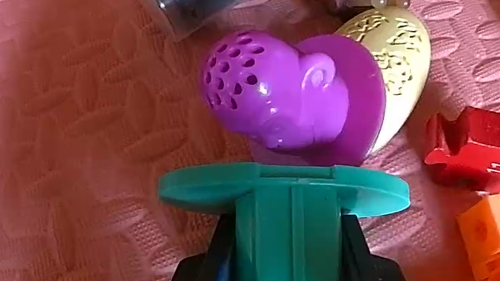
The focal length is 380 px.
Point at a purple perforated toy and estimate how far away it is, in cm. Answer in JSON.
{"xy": [307, 103], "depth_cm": 10.9}
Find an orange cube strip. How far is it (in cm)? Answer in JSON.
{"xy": [498, 223], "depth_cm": 10.7}
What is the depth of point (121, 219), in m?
0.128
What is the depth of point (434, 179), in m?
0.138
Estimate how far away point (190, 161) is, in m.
0.141
